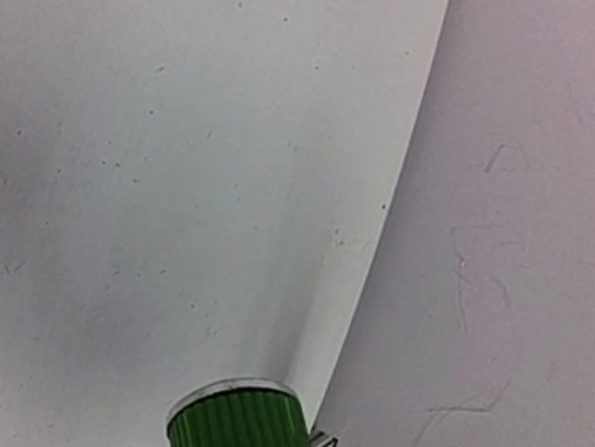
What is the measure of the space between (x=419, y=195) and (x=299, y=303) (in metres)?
0.269

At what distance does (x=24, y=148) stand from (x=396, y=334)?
1.989 ft

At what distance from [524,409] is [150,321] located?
0.539 m

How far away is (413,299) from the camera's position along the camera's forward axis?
0.743 meters

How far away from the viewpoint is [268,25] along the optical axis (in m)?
0.370

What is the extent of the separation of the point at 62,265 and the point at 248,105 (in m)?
0.171

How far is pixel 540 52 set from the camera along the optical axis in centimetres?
69.4

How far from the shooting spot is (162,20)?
28.1 centimetres

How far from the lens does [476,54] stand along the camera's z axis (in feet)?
2.388

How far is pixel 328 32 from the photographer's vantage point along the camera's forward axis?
448mm

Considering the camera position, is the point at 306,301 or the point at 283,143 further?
the point at 306,301

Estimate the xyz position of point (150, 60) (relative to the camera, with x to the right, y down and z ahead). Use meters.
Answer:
(-0.077, -0.087, 0.285)

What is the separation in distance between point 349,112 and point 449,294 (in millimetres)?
317

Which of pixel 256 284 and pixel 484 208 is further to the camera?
pixel 484 208

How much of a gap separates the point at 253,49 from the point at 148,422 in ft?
0.904

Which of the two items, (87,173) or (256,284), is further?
(256,284)

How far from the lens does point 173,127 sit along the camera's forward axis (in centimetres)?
31.7

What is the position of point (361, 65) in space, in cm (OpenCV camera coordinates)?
(6.2, -15.0, 52.5)

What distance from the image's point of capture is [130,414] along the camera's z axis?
365 millimetres

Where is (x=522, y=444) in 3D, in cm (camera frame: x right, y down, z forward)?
(30.1, 28.9, 67.1)

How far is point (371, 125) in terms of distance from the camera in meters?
0.588

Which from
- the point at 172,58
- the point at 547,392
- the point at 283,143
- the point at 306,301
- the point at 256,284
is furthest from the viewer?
the point at 547,392

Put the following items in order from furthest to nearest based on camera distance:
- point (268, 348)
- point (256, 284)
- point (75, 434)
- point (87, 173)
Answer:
1. point (268, 348)
2. point (256, 284)
3. point (75, 434)
4. point (87, 173)
